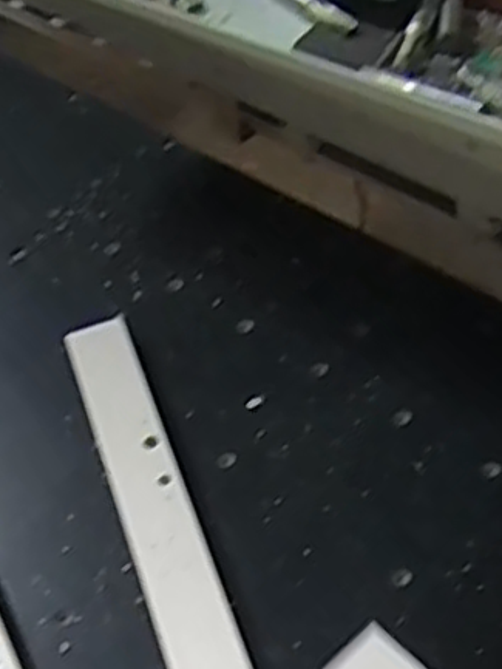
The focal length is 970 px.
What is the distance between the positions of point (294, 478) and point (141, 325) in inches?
6.77

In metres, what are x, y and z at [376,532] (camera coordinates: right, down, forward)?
(0.076, 0.121, 0.580)

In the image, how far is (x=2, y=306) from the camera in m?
0.751

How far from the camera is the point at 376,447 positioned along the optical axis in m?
0.624

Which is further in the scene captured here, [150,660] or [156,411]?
[156,411]

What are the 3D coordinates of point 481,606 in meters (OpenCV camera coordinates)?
(0.132, 0.157, 0.538)

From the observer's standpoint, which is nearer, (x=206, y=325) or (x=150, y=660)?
(x=150, y=660)

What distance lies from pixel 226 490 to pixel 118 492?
0.220 feet

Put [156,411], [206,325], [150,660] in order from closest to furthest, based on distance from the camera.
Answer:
[150,660] → [156,411] → [206,325]

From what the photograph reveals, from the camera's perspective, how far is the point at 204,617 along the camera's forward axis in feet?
1.760

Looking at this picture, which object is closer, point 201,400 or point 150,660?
point 150,660

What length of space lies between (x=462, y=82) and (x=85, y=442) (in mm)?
334

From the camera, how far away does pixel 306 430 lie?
638 millimetres

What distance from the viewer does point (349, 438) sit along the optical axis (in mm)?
632

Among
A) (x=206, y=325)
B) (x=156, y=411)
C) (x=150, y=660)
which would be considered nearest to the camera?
(x=150, y=660)

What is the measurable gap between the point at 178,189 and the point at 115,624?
1.266ft

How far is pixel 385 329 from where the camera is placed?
2.238 feet

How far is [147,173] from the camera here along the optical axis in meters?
0.829

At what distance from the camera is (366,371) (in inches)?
26.08

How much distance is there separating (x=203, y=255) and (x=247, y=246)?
35mm

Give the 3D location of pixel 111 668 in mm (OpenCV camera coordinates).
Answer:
(-78, 189, 542)

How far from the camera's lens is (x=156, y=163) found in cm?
83.7

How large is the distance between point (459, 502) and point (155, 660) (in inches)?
8.06
